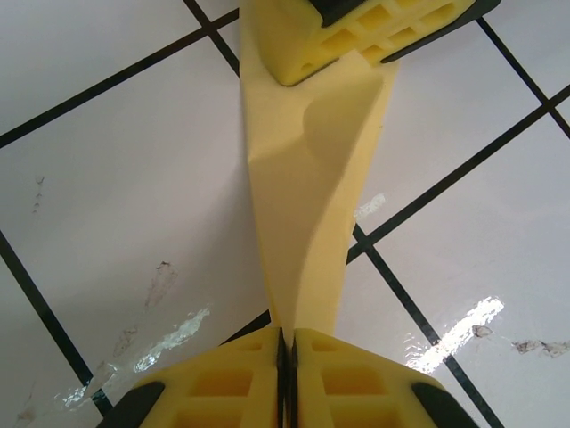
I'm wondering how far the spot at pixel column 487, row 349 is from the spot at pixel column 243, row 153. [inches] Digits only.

4.4

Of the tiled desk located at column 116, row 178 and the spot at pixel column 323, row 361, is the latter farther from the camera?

Nope

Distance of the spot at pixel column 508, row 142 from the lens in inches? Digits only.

5.5

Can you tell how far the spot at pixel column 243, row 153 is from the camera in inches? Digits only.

5.0

